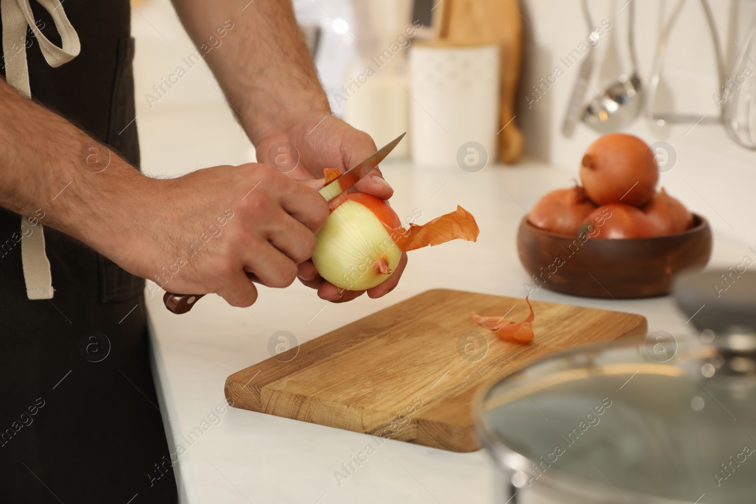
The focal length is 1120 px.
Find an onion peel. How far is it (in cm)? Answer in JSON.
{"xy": [436, 230], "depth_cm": 85.9}
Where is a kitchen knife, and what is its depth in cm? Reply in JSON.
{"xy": [326, 192], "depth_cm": 83.7}
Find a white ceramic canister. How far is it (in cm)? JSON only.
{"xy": [452, 102], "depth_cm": 152.2}
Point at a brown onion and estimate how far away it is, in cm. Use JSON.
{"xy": [622, 223], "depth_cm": 94.4}
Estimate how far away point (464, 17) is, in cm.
162.0
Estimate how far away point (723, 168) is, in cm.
112.5
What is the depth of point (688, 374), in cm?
54.4
